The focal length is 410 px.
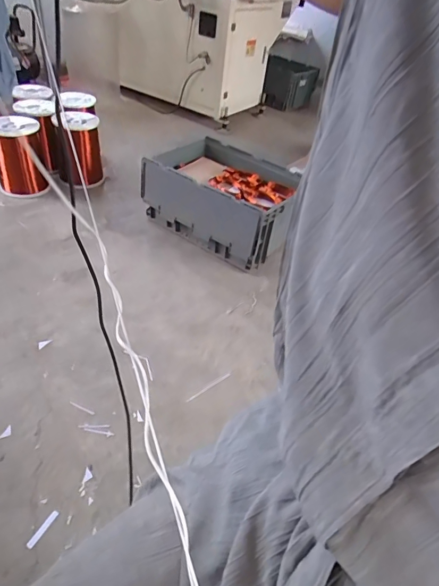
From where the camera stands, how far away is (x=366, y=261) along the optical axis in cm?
19.7

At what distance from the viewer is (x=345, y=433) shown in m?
0.236

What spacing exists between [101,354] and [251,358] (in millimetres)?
474

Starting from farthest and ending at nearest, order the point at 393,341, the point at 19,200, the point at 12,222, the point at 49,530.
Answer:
the point at 19,200
the point at 12,222
the point at 49,530
the point at 393,341

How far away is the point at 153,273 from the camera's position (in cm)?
164.0

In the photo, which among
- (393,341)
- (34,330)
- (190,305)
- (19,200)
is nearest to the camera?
(393,341)

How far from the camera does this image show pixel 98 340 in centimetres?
132.9

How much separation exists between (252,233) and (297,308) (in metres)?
1.341

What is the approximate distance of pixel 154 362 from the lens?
1.260 meters

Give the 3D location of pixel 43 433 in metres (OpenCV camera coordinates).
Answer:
(-0.461, 0.368, 1.069)

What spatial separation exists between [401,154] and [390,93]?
0.030 meters

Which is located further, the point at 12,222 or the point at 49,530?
the point at 12,222

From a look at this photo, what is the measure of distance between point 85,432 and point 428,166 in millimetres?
1088

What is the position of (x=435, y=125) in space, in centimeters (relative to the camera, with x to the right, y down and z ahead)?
(9.9, -7.6, 18.7)

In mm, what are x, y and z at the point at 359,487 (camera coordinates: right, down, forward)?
(79, 111, 233)

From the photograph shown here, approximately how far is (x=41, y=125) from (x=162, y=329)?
62.02 inches

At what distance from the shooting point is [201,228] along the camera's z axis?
1763 mm

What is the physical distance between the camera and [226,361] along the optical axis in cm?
128.7

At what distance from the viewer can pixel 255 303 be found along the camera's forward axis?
5.095 ft

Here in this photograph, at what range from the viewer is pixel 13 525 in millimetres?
891

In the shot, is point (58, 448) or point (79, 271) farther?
point (79, 271)

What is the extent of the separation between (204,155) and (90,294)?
0.958 meters

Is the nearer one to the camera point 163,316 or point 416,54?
point 416,54
